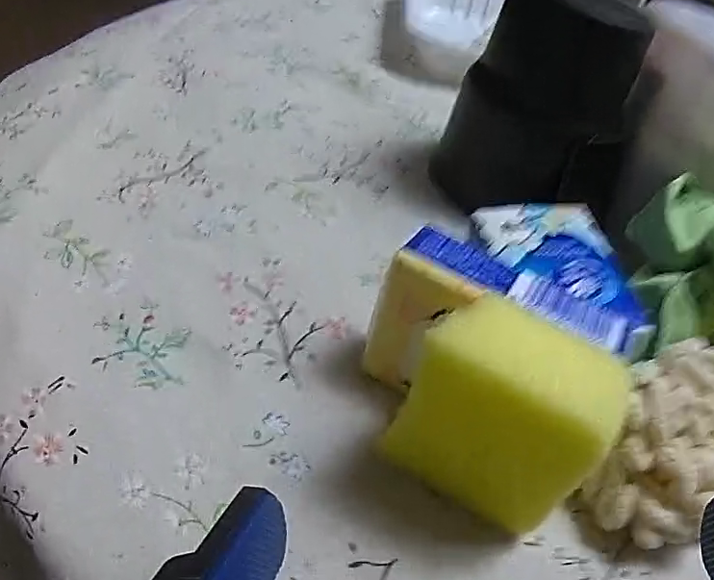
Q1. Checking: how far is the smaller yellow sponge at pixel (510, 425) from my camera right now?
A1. From the viewpoint of this photo, the smaller yellow sponge at pixel (510, 425) is 13.9 cm away.

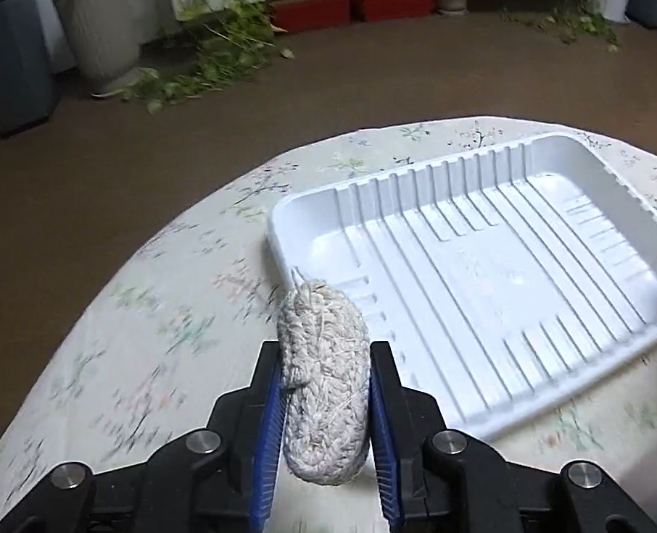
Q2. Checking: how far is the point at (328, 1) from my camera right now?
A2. From the viewpoint of this photo, the point at (328, 1) is 160.5 cm away.

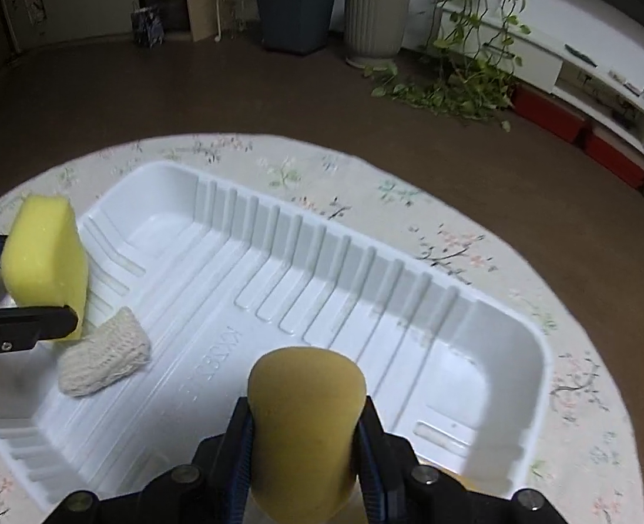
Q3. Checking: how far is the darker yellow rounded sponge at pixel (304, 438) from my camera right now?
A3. From the viewpoint of this photo, the darker yellow rounded sponge at pixel (304, 438) is 8.9 cm away.

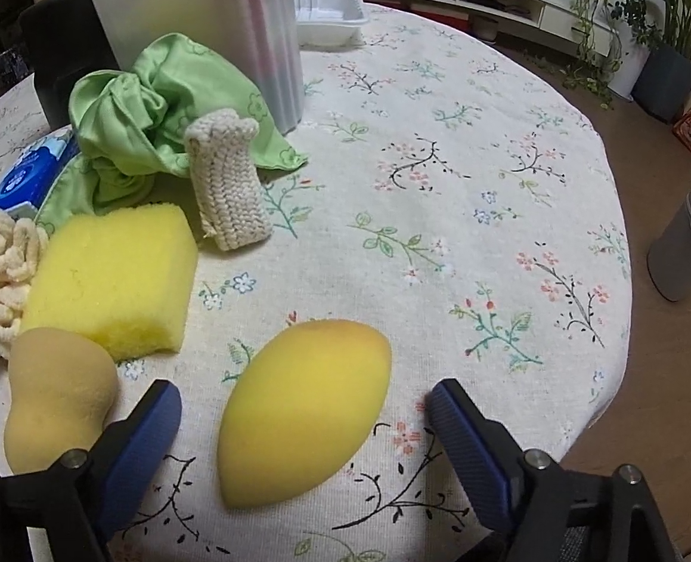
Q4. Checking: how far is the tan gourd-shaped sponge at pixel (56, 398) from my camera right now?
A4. From the viewpoint of this photo, the tan gourd-shaped sponge at pixel (56, 398) is 7.6 cm away.

